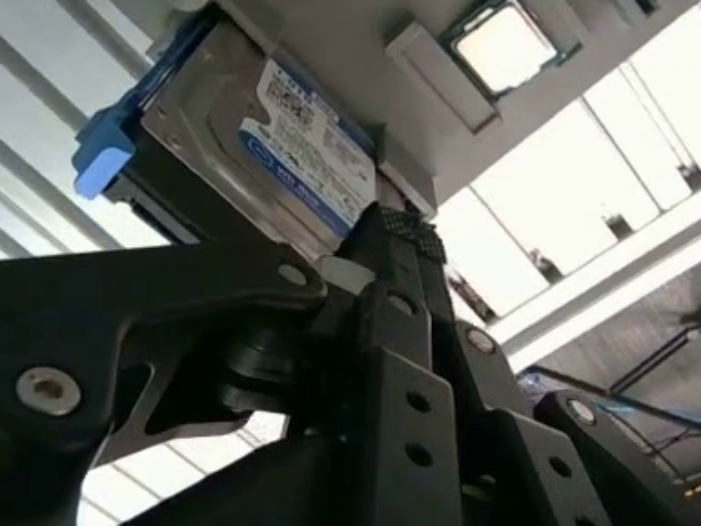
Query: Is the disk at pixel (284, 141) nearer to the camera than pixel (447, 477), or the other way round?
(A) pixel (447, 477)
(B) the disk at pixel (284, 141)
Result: (A) pixel (447, 477)
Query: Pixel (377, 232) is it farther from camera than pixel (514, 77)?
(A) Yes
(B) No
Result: (B) No
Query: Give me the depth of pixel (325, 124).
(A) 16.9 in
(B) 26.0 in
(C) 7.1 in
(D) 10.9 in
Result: (D) 10.9 in
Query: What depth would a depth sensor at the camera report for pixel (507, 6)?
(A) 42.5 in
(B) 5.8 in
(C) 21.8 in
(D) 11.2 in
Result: (D) 11.2 in
